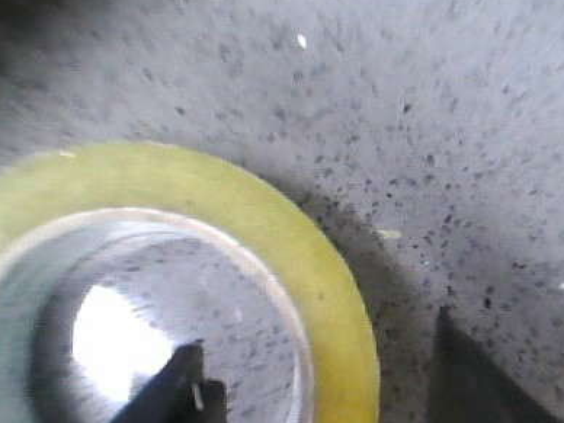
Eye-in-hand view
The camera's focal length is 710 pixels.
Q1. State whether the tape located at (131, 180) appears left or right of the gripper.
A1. left

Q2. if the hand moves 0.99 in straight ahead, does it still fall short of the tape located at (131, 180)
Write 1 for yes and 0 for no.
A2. 1

